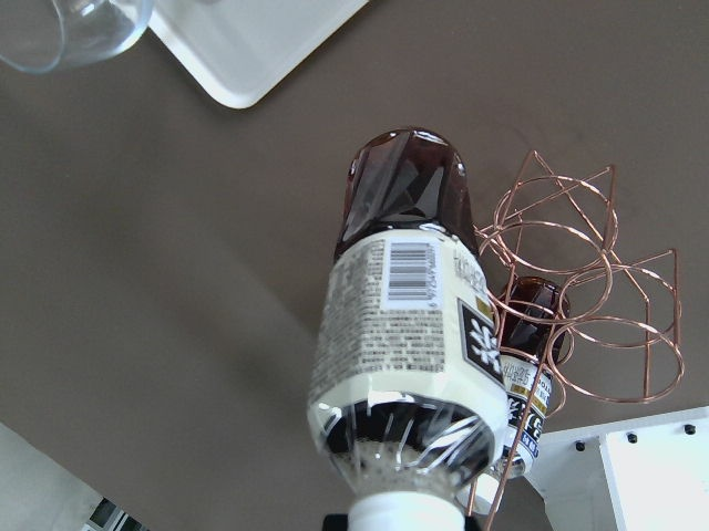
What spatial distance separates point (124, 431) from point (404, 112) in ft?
2.883

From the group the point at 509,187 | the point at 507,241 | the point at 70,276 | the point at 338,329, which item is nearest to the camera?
the point at 338,329

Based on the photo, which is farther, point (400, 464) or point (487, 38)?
point (487, 38)

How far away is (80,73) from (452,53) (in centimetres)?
36.9

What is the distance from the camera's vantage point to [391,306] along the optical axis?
6.83 inches

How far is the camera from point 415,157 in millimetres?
240

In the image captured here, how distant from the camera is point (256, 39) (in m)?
0.440

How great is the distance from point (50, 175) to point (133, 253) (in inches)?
5.19

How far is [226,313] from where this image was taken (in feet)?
2.251

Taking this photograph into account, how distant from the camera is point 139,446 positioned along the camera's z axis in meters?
1.026

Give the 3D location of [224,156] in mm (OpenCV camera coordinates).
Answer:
(-135, -111, 527)

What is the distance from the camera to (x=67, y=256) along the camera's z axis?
703 millimetres

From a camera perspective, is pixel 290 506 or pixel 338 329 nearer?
pixel 338 329

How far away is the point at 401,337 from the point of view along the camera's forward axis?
163 millimetres

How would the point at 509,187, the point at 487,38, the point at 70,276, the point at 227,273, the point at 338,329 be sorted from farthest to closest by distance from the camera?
the point at 70,276
the point at 227,273
the point at 509,187
the point at 487,38
the point at 338,329

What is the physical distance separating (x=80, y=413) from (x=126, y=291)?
0.443 m

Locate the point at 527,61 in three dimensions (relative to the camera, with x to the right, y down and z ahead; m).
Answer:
(0.132, -0.155, 0.392)

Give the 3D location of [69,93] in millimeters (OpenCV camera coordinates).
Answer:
(-298, -177, 531)

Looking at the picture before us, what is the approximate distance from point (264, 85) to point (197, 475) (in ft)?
2.817

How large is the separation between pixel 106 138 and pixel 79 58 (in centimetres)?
29.5

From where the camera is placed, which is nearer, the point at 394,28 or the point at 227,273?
the point at 394,28

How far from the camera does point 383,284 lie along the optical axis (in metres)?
0.182

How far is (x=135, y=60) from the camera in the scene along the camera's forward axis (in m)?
0.485
